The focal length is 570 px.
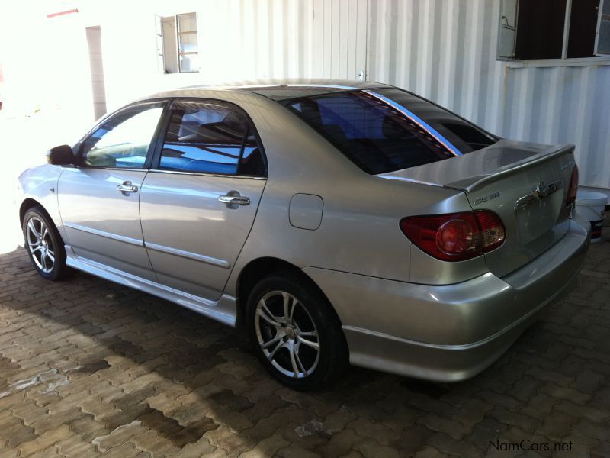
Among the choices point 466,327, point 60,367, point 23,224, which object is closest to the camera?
point 466,327

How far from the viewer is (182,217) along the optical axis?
11.0ft

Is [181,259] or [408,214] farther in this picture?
[181,259]

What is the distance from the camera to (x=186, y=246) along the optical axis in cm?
339

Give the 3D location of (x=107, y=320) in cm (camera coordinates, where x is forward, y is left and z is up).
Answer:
(410, 142, -66)

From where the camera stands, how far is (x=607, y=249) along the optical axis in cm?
513

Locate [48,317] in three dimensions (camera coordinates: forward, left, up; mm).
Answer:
(4191, 1879, -651)

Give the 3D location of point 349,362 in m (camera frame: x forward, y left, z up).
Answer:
(2.86, -0.22, -0.67)

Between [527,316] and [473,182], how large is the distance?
0.72m

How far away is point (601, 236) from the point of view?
5.46 metres

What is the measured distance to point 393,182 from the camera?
2580mm

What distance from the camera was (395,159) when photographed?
112 inches

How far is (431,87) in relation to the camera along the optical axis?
6.76 m

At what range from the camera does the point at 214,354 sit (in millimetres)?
3553

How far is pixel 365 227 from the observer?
101 inches

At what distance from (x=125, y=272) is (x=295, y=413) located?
178cm

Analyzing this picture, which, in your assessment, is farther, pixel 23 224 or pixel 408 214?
pixel 23 224

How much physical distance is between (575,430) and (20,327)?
3553mm

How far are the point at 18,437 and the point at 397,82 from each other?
5.69 meters

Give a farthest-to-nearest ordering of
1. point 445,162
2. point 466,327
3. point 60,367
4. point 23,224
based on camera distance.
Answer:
point 23,224 > point 60,367 > point 445,162 > point 466,327

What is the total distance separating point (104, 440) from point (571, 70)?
18.0ft

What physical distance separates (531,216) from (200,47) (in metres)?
7.62
